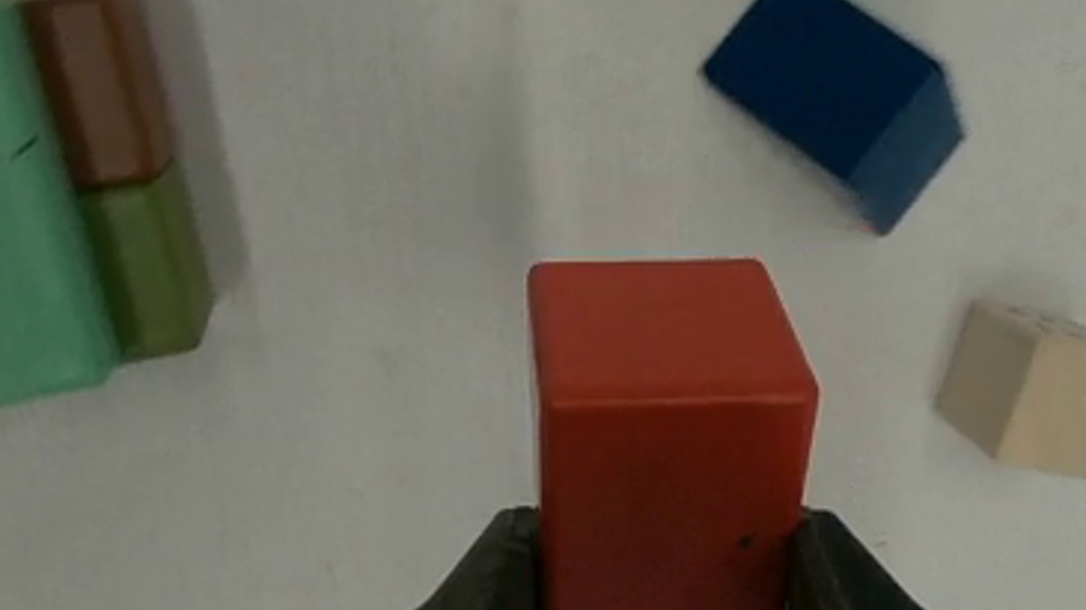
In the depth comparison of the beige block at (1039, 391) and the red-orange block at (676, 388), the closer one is the red-orange block.
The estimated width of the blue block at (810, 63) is 2.9 cm.
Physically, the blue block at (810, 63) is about 5.2 cm in length.
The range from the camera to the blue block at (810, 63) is 22.9 cm.
